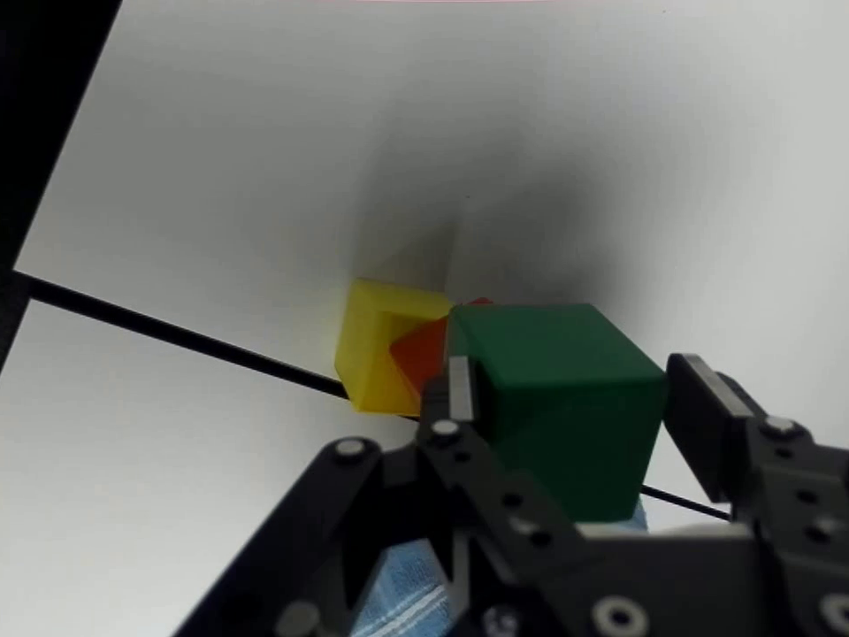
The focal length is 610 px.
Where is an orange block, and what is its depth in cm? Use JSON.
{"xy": [416, 350], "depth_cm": 25.4}
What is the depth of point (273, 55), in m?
0.257
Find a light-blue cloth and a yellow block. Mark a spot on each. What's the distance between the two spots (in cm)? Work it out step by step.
Light-blue cloth: pixel (405, 611), depth ≈ 34.4 cm
Yellow block: pixel (389, 308), depth ≈ 26.6 cm
Gap across the image ≈ 17.1 cm
Depth gap = 34.4 - 26.6 = 7.8 cm
Straight-line distance = √(gap across the image² + depth gap²) = √(17.1² + 7.8²) = 18.8 cm
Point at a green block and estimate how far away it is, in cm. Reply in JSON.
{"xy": [574, 405], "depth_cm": 15.6}
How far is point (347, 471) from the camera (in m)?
0.111
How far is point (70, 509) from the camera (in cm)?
29.5
